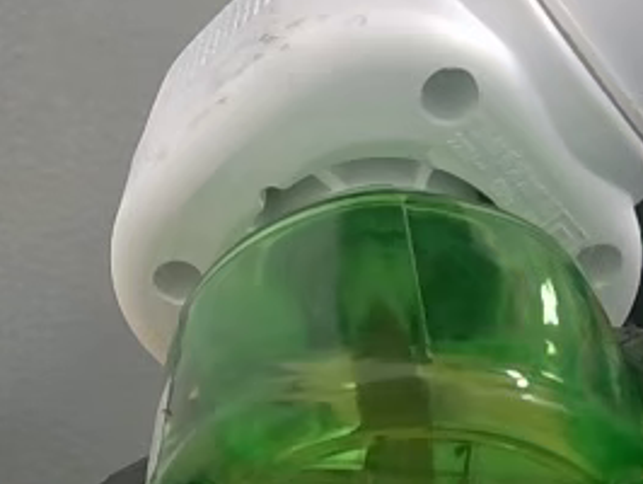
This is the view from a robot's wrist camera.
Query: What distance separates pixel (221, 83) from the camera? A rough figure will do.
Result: Around 100 millimetres.
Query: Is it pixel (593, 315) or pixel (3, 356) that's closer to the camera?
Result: Pixel (593, 315).
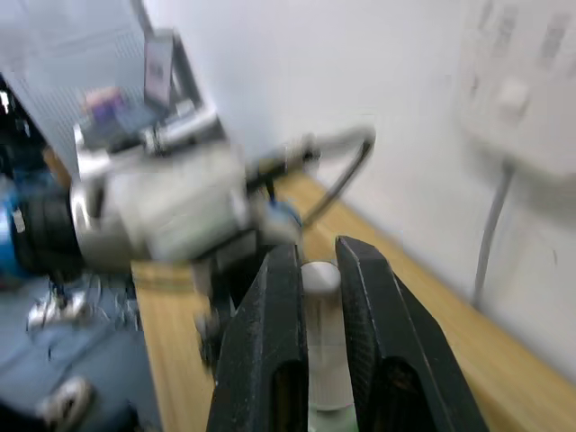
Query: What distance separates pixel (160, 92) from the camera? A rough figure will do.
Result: Around 1040 millimetres.
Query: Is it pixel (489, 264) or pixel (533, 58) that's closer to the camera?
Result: Pixel (533, 58).
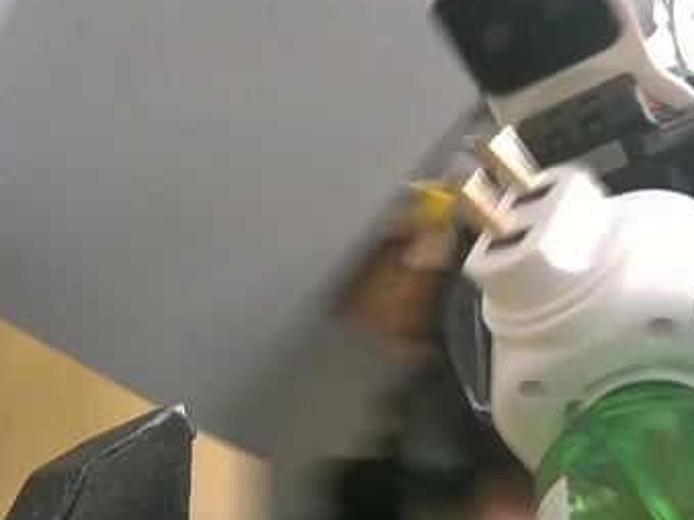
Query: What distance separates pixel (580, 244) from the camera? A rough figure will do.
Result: Around 145 millimetres.
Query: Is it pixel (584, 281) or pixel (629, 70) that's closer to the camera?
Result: Pixel (584, 281).
